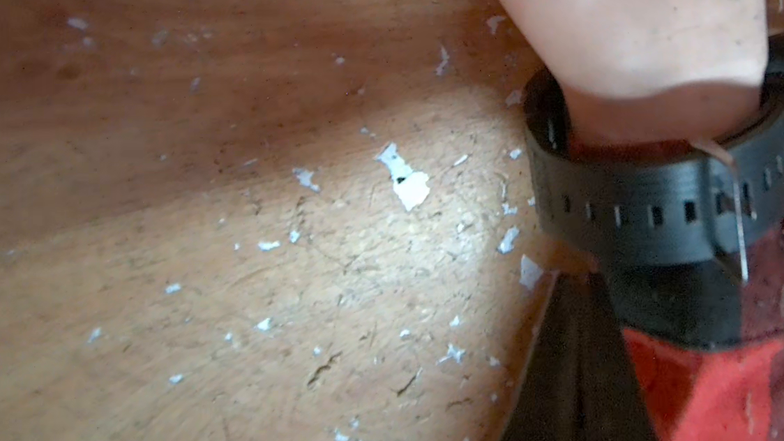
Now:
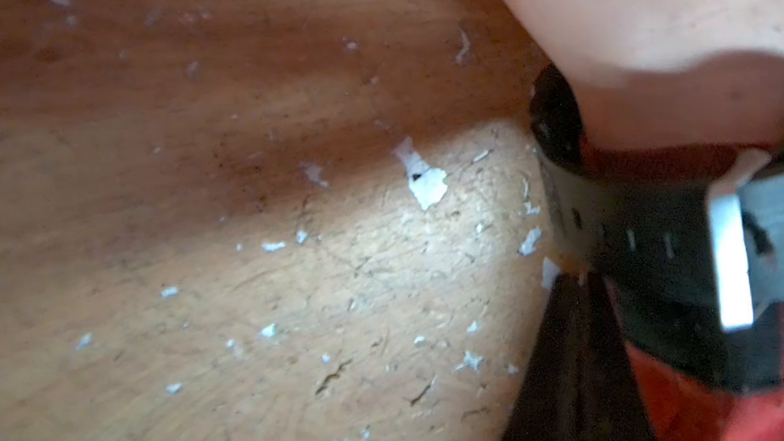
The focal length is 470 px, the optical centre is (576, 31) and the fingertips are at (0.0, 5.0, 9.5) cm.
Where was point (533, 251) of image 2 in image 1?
[512, 249]
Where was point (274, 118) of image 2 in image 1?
[269, 127]
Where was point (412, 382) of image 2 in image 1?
[398, 373]
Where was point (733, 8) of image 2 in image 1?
[702, 25]
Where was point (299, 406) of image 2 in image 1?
[292, 396]
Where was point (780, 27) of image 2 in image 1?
[740, 41]
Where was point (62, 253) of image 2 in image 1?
[76, 253]
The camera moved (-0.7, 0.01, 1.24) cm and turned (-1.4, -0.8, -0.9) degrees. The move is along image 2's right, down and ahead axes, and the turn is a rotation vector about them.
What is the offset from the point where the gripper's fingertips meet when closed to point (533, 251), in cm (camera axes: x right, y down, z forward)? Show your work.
In image 1: (512, 249)
Lens distortion: small
With the camera's turn undone = (512, 249) rotated by (1.4, 0.8, 0.9) degrees = (516, 234)
Disparity in x = 516 - 533 = -17 px
Pixels from centre = 516 - 576 = -60 px
Depth = (focal length * move right - pixels from centre * move ahead) / disparity = (470 * (-0.7) - (-60) * 1.24) / (-17) = (-329 - (-74.4)) / (-17) = -254.6 / (-17) = 15.0 cm
Right of the camera: about -1.4 cm
Down from the camera: about 6.6 cm
Offset = (right, down, depth) - fingertips = (-1.4, 6.6, 15.0) - (0.0, 5.0, 9.5) = (-1.4, 1.6, 5.5) cm
Between the fingers? no
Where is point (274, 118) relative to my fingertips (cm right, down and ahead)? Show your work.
In image 1: (269, 127)
Lens distortion: small
With the camera's turn undone = (269, 127) rotated by (1.4, 0.8, 0.9) degrees = (278, 110)
Disparity in y = 110 - 118 = -8 px, too small to triangulate
Estimated depth: about 10.7 cm
Right of the camera = (x - centre x) * depth / focal length = (274 - 576) * 10.7 / 470 = -6.9 cm
Down from the camera = (y - centre y) * depth / focal length = (118 - 31) * 10.7 / 470 = 2.0 cm
Offset = (right, down, depth) - fingertips = (-6.9, 2.0, 10.7) - (0.0, 5.0, 9.5) = (-6.9, -3.0, 1.2) cm
Between the fingers? no
